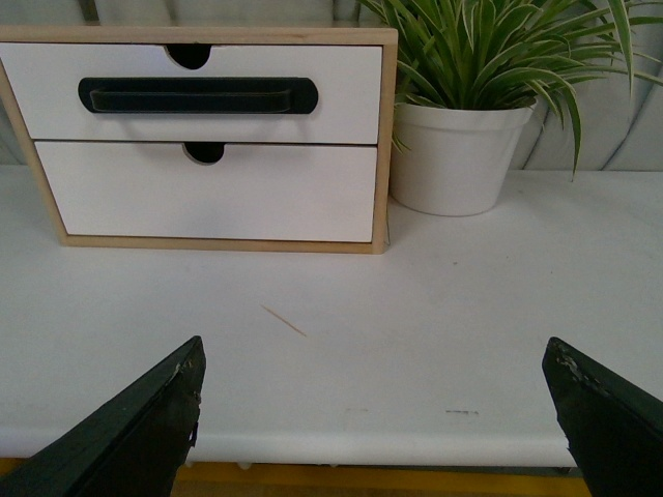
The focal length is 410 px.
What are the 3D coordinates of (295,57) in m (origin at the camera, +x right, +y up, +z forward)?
(-0.029, 0.157, 0.329)

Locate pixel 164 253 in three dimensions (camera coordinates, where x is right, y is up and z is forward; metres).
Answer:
(-0.179, 0.000, 0.440)

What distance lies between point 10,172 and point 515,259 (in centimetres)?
77.3

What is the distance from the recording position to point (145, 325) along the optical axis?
342mm

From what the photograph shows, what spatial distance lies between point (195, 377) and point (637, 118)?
744mm

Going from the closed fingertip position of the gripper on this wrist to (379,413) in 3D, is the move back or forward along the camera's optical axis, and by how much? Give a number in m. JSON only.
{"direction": "forward", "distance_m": 0.163}

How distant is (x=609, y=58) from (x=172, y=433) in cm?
58.9

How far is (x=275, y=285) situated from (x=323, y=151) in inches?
5.18

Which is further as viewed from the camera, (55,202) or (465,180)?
(465,180)

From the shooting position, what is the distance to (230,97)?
0.320 m

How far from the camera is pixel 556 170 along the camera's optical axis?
66.2 cm

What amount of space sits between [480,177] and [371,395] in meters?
0.316

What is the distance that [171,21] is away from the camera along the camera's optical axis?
0.557 m

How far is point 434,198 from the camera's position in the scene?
50.8cm

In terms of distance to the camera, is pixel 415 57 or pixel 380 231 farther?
pixel 415 57

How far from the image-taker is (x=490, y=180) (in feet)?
1.628

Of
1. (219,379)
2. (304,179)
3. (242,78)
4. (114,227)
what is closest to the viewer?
(219,379)

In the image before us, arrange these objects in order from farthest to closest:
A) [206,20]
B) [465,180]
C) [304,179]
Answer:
[206,20] > [465,180] > [304,179]

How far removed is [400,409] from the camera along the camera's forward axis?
0.875 feet

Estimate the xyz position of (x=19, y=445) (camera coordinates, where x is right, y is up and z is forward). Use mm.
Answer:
(-192, -118, 252)

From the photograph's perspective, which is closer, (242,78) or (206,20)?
(242,78)

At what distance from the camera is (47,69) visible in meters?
0.341

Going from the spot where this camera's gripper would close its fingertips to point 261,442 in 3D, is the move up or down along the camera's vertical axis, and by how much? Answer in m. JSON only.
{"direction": "down", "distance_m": 0.092}

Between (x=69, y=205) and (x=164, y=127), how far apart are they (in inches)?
5.60

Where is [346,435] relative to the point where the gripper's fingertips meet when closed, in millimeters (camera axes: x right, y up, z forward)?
(1, -88, 150)

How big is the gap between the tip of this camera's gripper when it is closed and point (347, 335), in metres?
0.234

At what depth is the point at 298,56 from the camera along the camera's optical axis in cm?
32.9
